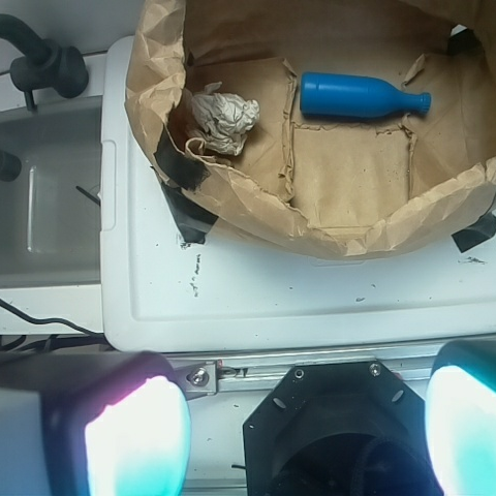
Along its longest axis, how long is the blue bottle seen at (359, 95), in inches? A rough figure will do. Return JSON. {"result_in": 5}
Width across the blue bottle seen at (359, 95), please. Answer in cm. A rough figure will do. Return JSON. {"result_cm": 4}
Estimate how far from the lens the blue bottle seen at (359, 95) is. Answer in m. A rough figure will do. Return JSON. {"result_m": 0.29}
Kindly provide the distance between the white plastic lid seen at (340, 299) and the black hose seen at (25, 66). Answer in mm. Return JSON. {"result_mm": 365}
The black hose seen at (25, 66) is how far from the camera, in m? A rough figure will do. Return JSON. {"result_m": 0.29}
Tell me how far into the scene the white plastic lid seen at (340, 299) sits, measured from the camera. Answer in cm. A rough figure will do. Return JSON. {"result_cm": 30}
